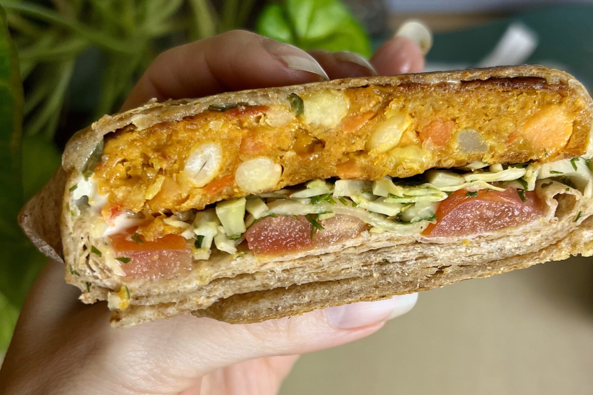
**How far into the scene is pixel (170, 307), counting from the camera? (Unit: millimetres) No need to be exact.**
172 mm

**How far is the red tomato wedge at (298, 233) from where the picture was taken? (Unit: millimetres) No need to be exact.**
173 mm

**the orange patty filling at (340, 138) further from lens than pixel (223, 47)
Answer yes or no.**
no

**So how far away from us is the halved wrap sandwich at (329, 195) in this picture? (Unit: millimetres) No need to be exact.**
175 mm

